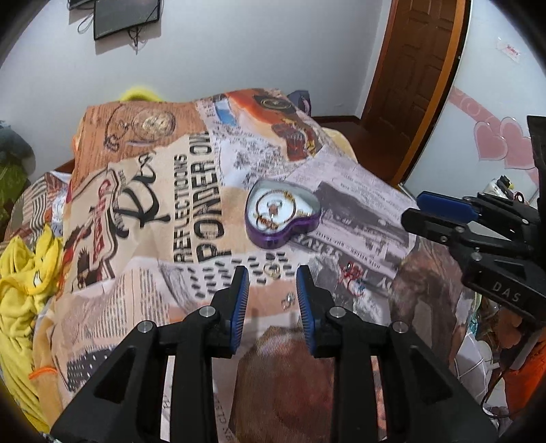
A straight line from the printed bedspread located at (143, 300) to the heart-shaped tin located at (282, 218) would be 18.5 cm long.
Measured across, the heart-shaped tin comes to 9.7 cm.
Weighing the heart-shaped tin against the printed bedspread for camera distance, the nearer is the printed bedspread.
